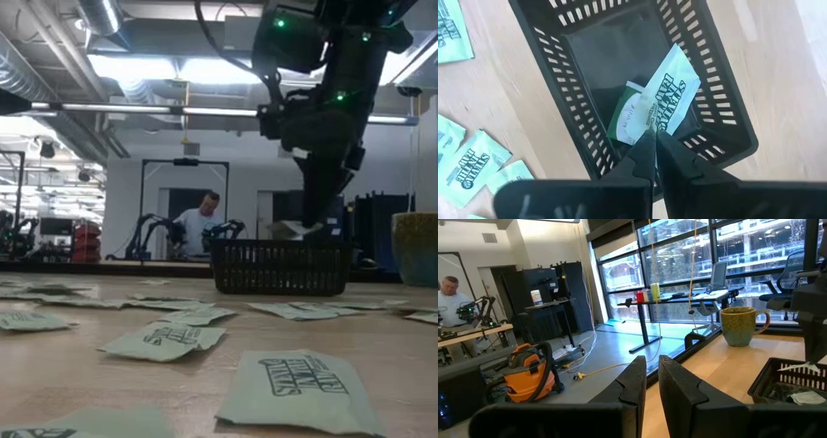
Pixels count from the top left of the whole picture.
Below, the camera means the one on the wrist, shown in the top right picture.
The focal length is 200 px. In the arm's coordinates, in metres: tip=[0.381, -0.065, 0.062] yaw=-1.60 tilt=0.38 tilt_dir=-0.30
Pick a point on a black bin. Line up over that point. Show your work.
Black bin: at (714, 91)
Going straight down, the gripper lands at: (635, 131)
Gap right in the picture ≈ 0.057 m
Gap up in the picture ≈ 0.034 m
Picture right, in the arm's axes = (cos(yaw), sin(yaw)) = (cos(-1.60), sin(-1.60)) = (-0.029, -1.000)
Picture up, in the arm's axes = (-sin(yaw), cos(yaw)) = (1.000, -0.029)
Move = gap right × picture right + gap up × picture up = 0.057 × (-0.029, -1.000) + 0.034 × (1.000, -0.029) = (0.032, -0.058) m
Target = tip + move = (0.381, -0.065) + (0.032, -0.058) = (0.413, -0.123) m
Distance to move = √(0.032² + (-0.058)²) = 0.066 m
Lined up before the move (within 0.02 m)? 0.066 ≥ 0.02, so no
